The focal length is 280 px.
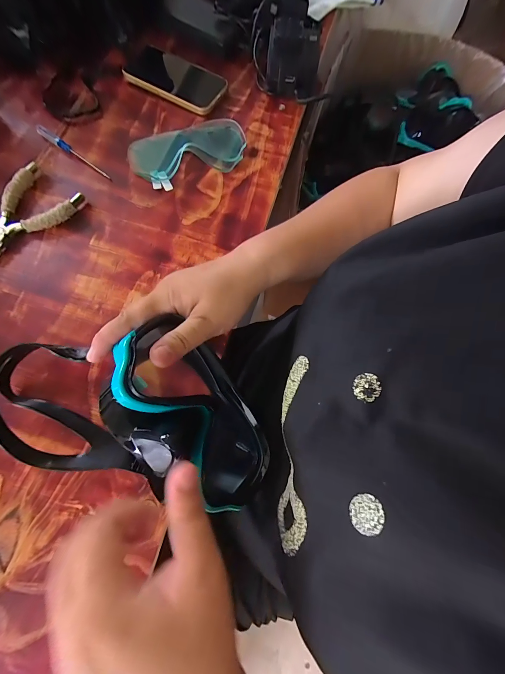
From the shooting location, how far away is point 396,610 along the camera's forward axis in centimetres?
12.0

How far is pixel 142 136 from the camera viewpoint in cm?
40.0

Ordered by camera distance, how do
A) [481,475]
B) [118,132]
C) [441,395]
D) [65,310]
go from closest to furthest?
1. [481,475]
2. [441,395]
3. [65,310]
4. [118,132]

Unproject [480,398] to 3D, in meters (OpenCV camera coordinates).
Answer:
(0.115, 0.031, 0.143)

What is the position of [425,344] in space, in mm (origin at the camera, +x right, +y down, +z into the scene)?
(97, 4, 158)

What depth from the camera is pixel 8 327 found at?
0.313m

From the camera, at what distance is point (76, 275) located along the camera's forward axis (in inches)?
13.16

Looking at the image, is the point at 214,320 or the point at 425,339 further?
the point at 214,320

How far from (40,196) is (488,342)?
0.486 metres

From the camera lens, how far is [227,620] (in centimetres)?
14.5

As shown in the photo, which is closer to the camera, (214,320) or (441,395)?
(441,395)

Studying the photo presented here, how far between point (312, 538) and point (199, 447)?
10.2 cm

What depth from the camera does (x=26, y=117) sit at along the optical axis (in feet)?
1.299

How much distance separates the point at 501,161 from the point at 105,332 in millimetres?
294

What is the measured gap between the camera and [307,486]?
0.165m

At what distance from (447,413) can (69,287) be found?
0.376m

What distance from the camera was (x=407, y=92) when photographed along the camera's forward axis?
768 millimetres

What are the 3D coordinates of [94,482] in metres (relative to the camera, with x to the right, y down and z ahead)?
(-0.150, 0.138, 0.269)

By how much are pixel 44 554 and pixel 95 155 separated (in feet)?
1.515

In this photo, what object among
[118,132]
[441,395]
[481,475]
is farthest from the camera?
[118,132]

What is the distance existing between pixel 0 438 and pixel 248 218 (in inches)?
13.58

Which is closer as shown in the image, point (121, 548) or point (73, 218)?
point (121, 548)

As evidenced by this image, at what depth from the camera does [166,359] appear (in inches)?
8.14
